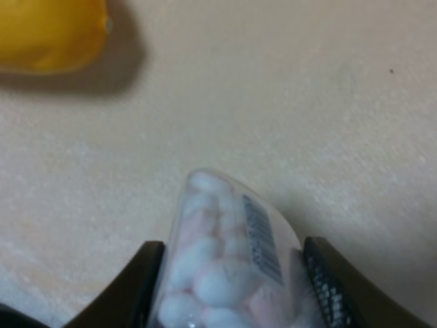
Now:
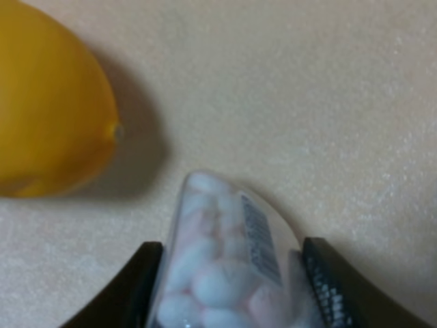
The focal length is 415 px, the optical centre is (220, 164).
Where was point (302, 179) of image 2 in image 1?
[246, 75]
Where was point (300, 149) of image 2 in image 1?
[244, 51]
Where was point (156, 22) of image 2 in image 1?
out of view
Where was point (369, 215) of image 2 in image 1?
[293, 103]
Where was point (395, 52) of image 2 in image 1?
out of view
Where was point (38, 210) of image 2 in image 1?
[40, 104]
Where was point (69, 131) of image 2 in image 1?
[75, 15]
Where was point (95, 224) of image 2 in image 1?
[86, 115]
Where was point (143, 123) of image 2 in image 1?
[125, 30]
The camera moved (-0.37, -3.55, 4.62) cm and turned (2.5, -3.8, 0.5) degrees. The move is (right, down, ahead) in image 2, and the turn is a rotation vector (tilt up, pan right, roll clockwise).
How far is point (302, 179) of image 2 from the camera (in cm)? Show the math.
In image 1: (246, 75)
Lens distortion: small
With the camera's turn undone = (246, 75) rotated by (-2.5, 3.8, -0.5) degrees = (273, 93)
Shift in y = 93 − 179 = -86 px
Pixels from centre = 93 − 164 = -71 px
Depth = (focal length × move down − pixels from centre × move ahead) / shift = (415 × (-3.55) − (-71) × 4.62) / (-86) = (-1473.25 − (-328.02)) / (-86) = -1145.23 / (-86) = 13.3 cm
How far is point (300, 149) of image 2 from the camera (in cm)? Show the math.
In image 1: (244, 51)
Lens distortion: small
With the camera's turn undone = (244, 51) rotated by (-2.5, 3.8, -0.5) degrees = (270, 69)
Shift in y = 69 − 149 = -80 px
Pixels from centre = 69 − 164 = -95 px
Depth = (focal length × move down − pixels from centre × move ahead) / shift = (415 × (-3.55) − (-95) × 4.62) / (-80) = (-1473.25 − (-438.9)) / (-80) = -1034.35 / (-80) = 12.9 cm
